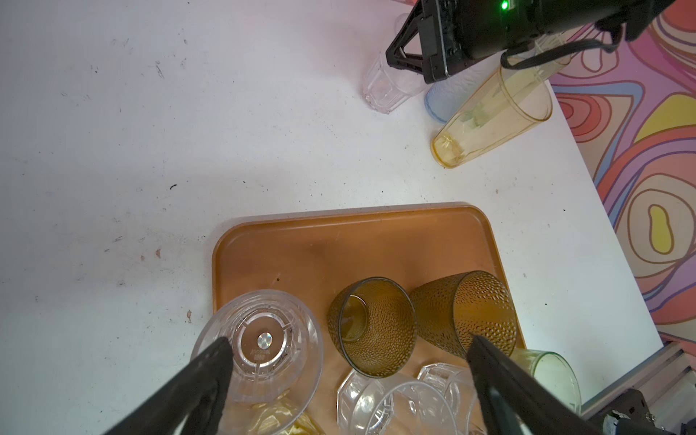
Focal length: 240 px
Comparing the surface at (512,49) and the surface at (364,17), the more distant object is the surface at (364,17).
Relative to the camera, the surface at (604,136) sits at a depth of 57 centimeters.
Ranking the surface at (617,254) and the surface at (380,413) by depth, the farther comes out as the surface at (617,254).
Between the surface at (99,321) and the surface at (364,17), the distance is 53 centimeters.
In camera coordinates, the surface at (308,370) has a depth of 18 centimeters.
The surface at (99,321) sits 21 centimeters from the camera.
